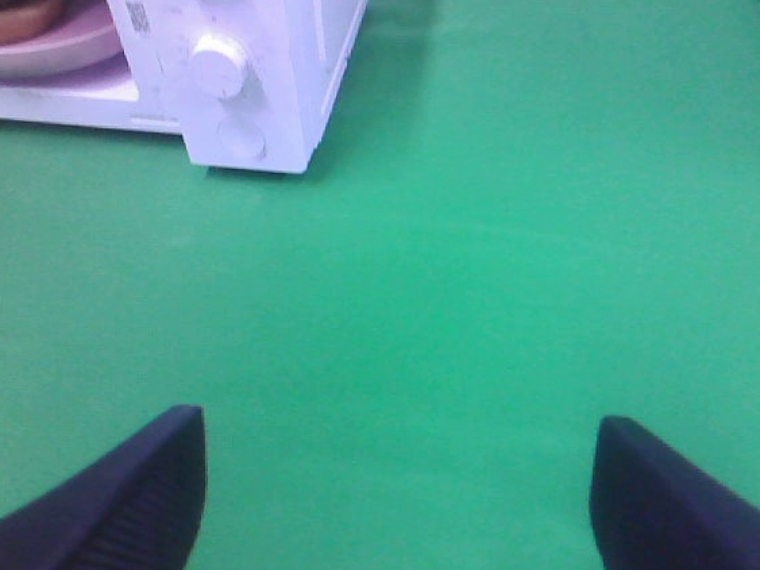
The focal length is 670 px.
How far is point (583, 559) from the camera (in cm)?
34.3
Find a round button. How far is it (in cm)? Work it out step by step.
Location: (219, 60)
Edge pixels: (207, 92), (231, 39)
Apparent span = √((231 - 207)² + (92 - 39)²) = 58 px
Physical span ≈ 3.9 cm
Depth = focal length · physical span / apparent span = 670 · 3.9 / 58 = 45.1 cm
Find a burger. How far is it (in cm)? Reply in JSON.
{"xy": [15, 12], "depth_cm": 50.3}
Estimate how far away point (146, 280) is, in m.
0.465
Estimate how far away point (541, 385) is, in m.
0.411
